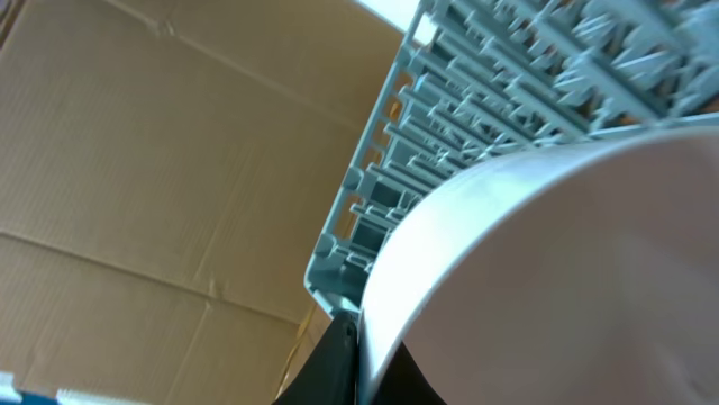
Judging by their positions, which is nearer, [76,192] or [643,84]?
[643,84]

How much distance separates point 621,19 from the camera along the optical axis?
0.28m

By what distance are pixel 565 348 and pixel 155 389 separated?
689 mm

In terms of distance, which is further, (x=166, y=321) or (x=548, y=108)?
(x=166, y=321)

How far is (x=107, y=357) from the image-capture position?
582 millimetres

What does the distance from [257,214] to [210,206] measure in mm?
80

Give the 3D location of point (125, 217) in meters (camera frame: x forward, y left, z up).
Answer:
(0.576, 0.377, -0.024)

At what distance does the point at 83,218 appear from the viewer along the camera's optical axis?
556 millimetres

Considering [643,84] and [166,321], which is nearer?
[643,84]

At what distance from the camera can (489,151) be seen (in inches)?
14.65

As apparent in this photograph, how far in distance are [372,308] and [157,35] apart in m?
0.65

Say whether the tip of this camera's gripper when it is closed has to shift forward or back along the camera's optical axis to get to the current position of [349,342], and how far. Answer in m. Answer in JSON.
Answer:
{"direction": "back", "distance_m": 0.018}

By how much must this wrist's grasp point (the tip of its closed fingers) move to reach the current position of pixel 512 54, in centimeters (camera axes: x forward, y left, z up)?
(21.6, -13.0, 16.1)

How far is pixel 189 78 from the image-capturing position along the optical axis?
0.59 meters

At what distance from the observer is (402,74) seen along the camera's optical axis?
1.721 ft

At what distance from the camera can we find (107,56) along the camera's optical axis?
551 millimetres

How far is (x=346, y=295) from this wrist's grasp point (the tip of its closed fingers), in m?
0.36

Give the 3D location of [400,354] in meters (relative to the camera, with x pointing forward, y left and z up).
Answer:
(0.070, -0.007, -0.029)

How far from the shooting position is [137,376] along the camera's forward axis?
600mm

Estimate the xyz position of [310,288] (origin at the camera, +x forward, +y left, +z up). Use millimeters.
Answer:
(437, 62, -102)

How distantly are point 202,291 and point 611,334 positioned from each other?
622 mm

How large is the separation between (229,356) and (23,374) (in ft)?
0.96

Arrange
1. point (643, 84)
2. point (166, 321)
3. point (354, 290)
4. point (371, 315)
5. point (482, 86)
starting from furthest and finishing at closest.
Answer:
point (166, 321)
point (354, 290)
point (482, 86)
point (643, 84)
point (371, 315)

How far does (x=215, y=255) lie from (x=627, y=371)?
60.9cm

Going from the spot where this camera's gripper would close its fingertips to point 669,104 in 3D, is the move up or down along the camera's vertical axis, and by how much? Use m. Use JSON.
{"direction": "up", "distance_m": 0.096}

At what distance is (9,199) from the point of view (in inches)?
20.57

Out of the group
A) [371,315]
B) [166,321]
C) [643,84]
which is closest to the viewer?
[371,315]
